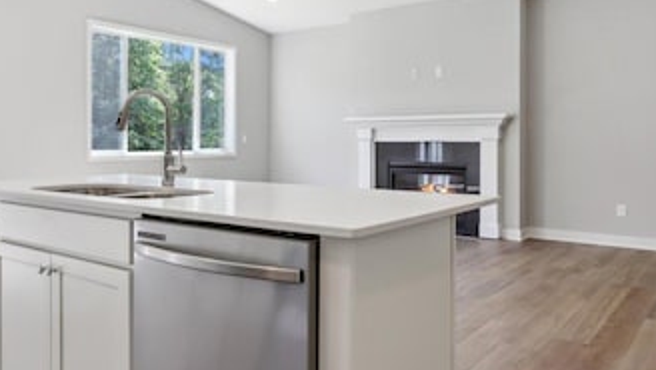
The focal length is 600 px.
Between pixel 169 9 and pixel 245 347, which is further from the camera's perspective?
pixel 169 9

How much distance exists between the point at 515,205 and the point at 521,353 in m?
3.45

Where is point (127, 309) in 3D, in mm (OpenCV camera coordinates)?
(-598, 366, 1746)

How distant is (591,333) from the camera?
3.56 metres

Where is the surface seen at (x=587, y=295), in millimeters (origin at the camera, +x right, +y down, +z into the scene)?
(1686, 717, 4360)

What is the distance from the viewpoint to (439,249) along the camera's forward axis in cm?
173

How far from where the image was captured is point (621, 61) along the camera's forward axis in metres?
6.15

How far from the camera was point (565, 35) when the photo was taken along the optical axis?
639cm

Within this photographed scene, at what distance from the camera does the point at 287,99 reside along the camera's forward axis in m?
8.51

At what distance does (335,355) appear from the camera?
55.2 inches

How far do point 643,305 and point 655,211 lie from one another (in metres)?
2.26

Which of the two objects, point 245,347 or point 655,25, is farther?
point 655,25

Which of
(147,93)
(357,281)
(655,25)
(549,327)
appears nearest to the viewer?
(357,281)

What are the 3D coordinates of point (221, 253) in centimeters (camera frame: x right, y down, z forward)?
(-27, 17, 151)

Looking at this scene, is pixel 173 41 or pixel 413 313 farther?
pixel 173 41

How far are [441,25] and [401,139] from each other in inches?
52.5

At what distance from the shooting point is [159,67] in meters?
7.05

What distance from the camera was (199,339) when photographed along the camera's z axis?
1567 mm

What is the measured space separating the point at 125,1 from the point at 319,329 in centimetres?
595

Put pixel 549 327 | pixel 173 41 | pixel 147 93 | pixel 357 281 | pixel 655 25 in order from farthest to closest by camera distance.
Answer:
pixel 173 41 > pixel 655 25 > pixel 549 327 > pixel 147 93 > pixel 357 281

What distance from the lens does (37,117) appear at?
5.54 metres

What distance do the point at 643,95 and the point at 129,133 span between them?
17.2 ft

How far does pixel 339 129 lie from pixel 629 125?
3273mm
